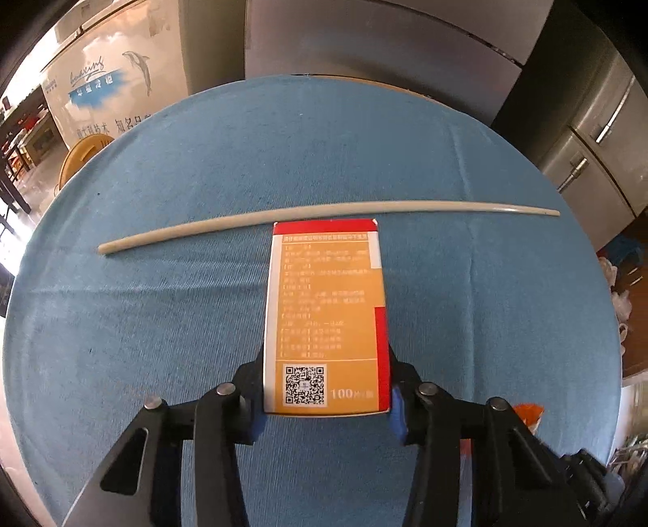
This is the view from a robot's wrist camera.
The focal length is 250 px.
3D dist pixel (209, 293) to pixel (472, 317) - 15.9cm.
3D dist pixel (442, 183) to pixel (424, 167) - 2.3cm.
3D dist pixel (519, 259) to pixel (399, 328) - 14.7cm.
